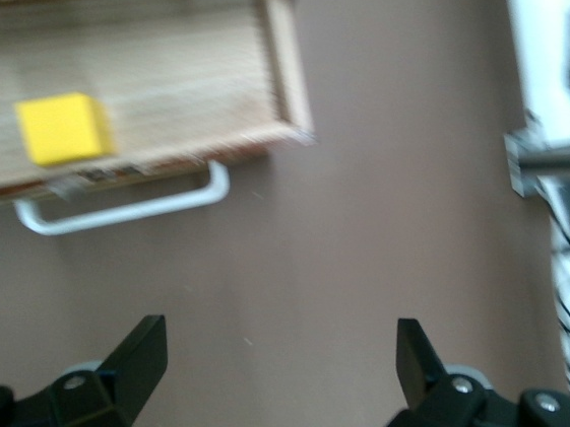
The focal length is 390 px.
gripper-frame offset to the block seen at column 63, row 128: 7.2 inches to the left / 3.4 inches up / 6.1 inches forward
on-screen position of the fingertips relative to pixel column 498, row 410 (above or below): above
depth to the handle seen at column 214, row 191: 13.8 inches
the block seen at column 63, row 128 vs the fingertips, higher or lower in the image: higher
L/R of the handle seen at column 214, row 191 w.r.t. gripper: left
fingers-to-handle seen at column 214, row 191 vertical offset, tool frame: 1.3 inches up
